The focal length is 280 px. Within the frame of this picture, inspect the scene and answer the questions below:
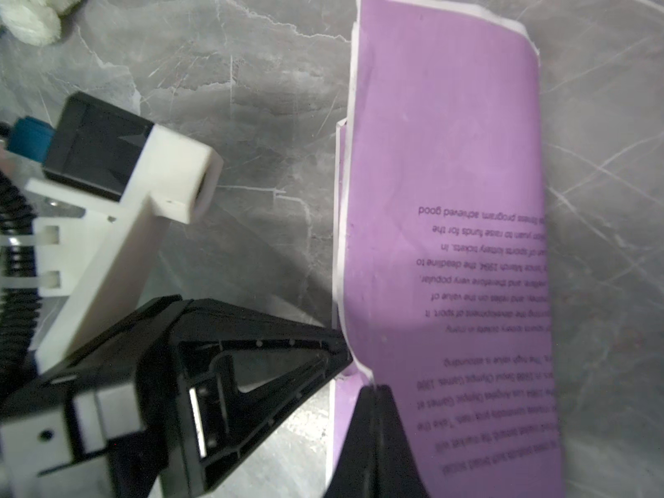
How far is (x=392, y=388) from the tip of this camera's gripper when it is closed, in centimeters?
0.9

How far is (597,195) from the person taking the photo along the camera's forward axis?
0.117 metres

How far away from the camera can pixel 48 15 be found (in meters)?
0.301

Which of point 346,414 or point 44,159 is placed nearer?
point 44,159

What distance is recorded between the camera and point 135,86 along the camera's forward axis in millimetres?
267

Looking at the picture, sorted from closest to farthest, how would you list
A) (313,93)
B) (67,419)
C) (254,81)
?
(67,419)
(313,93)
(254,81)

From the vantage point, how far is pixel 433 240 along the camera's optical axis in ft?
0.345

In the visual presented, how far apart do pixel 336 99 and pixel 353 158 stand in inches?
3.42

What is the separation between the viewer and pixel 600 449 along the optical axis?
0.351 feet

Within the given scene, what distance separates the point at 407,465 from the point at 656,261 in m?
0.139

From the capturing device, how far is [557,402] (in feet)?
0.373

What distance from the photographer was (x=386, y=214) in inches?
4.28

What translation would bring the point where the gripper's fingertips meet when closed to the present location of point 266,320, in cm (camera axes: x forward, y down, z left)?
(3.9, -1.8, 4.2)

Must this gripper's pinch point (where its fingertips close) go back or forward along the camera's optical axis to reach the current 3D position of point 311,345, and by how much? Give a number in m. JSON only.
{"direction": "forward", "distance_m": 0.042}

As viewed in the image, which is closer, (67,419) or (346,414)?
(67,419)

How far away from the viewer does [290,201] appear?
0.186 m

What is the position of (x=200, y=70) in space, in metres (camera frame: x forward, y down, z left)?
(0.237, -0.135, 0.105)

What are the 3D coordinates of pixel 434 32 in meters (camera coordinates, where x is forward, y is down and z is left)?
(0.118, -0.091, -0.046)

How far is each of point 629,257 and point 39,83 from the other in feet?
1.697

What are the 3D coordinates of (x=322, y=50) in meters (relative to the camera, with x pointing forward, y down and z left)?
(0.192, -0.129, 0.005)

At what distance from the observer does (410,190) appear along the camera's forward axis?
10.8cm

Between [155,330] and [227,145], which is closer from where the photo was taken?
[155,330]

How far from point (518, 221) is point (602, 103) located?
0.251 ft

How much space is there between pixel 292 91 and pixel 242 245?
0.345 feet

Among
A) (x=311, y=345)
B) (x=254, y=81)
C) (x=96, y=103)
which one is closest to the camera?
(x=96, y=103)

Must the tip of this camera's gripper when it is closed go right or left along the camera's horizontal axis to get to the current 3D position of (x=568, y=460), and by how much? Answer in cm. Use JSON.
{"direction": "right", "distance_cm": 9.1}

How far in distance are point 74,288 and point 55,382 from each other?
30mm
